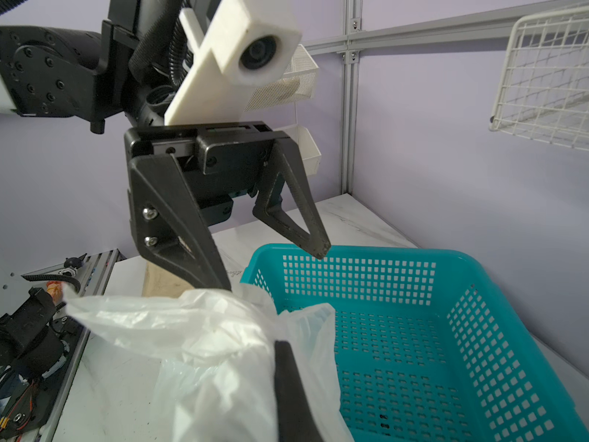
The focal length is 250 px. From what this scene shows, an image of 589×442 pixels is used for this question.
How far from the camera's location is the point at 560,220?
14.44 inches

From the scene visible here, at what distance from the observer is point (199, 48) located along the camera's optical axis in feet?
0.359

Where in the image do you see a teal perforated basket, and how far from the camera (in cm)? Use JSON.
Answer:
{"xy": [419, 325], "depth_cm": 43.4}

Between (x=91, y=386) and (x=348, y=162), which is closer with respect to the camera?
(x=91, y=386)

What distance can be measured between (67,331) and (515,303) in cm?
79.8

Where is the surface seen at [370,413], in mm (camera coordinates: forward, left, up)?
(341, -97, -234)

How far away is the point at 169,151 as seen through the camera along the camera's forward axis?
0.141 meters

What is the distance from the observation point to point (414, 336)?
41.9 cm

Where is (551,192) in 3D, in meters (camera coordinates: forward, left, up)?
(0.367, -0.342, 0.037)

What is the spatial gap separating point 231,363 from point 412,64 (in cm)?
59.7

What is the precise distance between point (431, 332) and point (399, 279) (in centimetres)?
8.7

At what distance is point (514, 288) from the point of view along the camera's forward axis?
17.38 inches

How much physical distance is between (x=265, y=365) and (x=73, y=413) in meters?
0.478

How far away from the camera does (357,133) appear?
0.726 meters

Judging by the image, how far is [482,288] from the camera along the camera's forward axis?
1.203 feet

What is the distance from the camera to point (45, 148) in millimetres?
501

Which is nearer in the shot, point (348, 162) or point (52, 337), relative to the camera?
point (52, 337)
